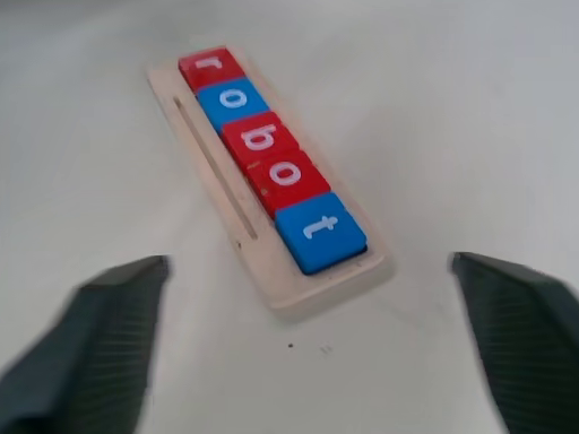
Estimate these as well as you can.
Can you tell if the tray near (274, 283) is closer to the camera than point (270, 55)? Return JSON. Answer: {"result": true}
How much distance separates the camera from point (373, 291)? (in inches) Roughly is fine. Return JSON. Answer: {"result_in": 7}
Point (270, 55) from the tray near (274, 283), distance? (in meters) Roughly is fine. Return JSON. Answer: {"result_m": 0.16}
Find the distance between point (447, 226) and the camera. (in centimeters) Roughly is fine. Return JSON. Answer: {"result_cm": 20}
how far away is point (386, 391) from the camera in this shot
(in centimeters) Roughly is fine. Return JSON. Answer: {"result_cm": 16}
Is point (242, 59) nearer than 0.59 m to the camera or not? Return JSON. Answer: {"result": true}
